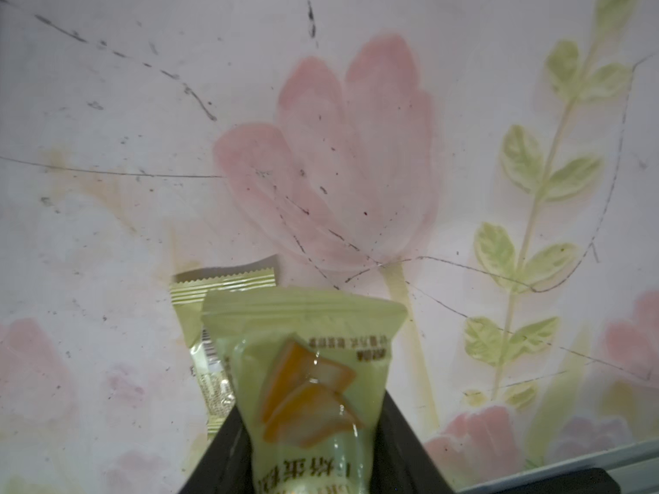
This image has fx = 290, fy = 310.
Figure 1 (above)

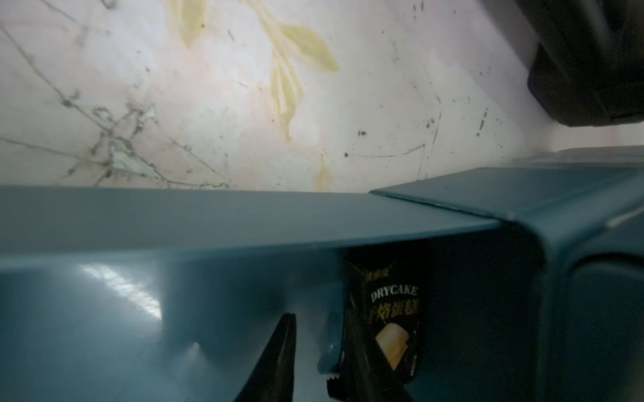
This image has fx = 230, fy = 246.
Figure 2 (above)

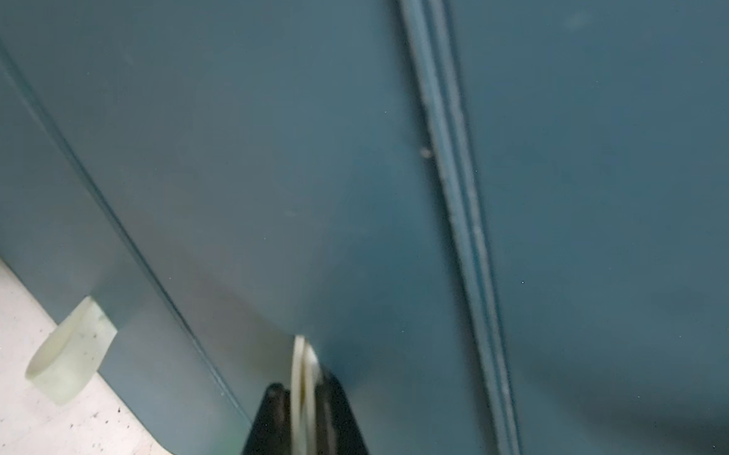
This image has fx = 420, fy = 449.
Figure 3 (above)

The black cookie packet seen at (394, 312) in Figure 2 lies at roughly 10.9 cm from the camera.
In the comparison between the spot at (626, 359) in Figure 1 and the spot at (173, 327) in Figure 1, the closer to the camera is the spot at (173, 327) in Figure 1.
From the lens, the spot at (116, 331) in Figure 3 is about 12.4 cm away.
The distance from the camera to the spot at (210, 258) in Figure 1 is 14.6 cm.
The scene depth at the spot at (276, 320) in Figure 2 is 10.6 cm.
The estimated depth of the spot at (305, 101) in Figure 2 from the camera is 10.0 cm.
